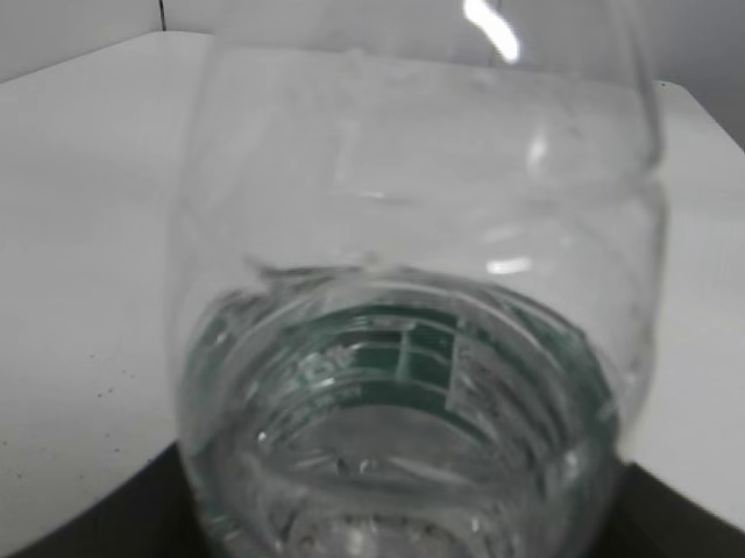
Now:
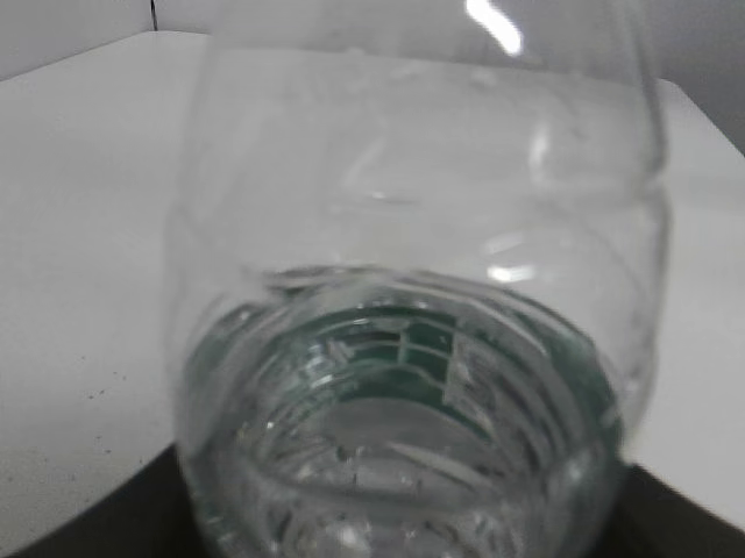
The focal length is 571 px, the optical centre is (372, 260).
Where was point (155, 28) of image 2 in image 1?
[163, 28]
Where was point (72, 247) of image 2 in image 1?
[81, 245]
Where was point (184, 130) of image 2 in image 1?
[192, 130]
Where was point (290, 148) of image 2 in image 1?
[298, 149]
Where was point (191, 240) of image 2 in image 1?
[199, 239]
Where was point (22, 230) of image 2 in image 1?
[32, 229]
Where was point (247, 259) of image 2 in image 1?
[254, 260]
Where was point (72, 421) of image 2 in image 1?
[81, 419]
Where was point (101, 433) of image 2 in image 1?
[110, 431]
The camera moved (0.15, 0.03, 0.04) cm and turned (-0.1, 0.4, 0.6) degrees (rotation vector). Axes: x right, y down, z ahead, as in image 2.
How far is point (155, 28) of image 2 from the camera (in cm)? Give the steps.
Same point in image 1: (163, 28)
Lens distortion: small
With the camera's turn undone = (163, 28) rotated by (0.1, -0.4, -0.6) degrees = (156, 28)
Shift in x = 156 − 155 = 1 px, too small to triangulate
Estimated depth ≈ 67.0 cm
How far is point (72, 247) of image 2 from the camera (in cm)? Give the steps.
Same point in image 1: (81, 245)
Lens distortion: small
With the camera's turn undone = (81, 245) rotated by (0.1, -0.4, -0.6) degrees = (76, 247)
Shift in x = 76 − 72 = 4 px, too small to triangulate
Estimated depth ≈ 27.0 cm
